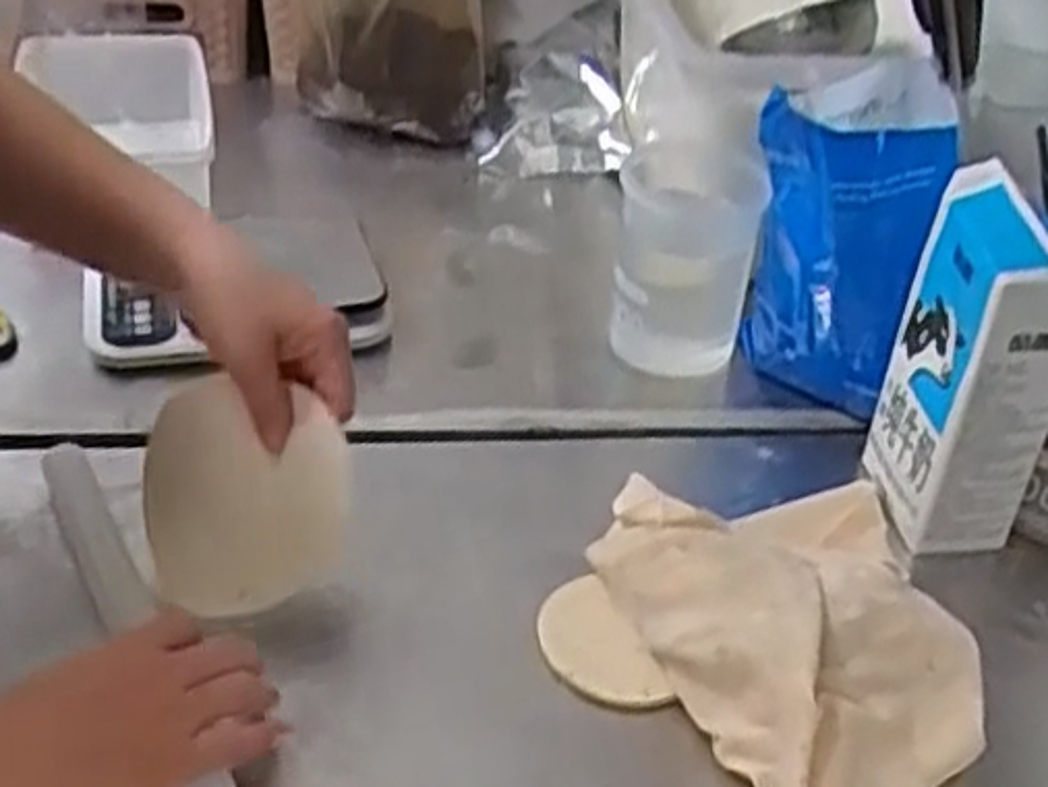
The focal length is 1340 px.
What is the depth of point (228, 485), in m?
0.738
